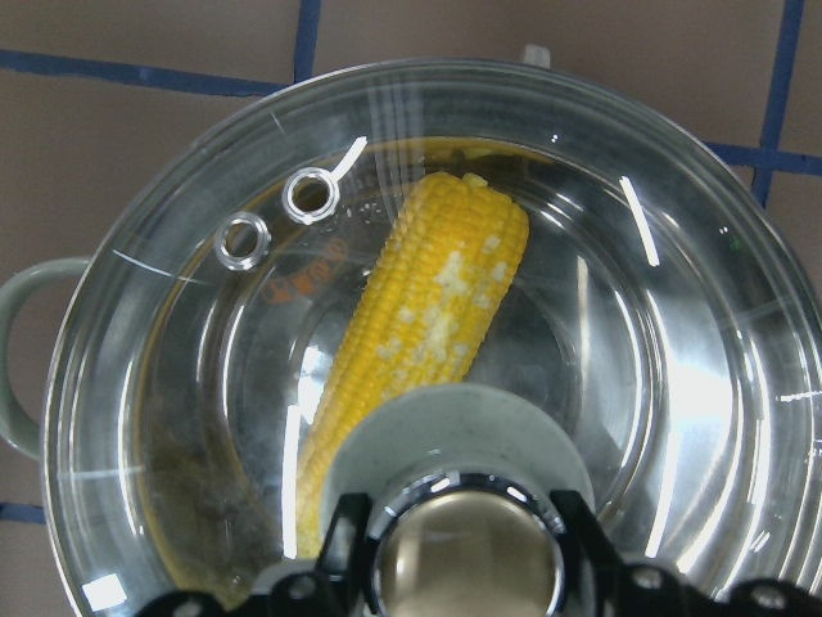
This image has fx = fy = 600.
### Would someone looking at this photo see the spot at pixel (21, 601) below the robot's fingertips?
Yes.

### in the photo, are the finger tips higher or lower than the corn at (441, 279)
Lower.

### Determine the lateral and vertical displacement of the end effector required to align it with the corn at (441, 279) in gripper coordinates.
Left: 3 millimeters / up: 63 millimeters.

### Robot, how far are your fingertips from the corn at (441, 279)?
About 88 millimeters.

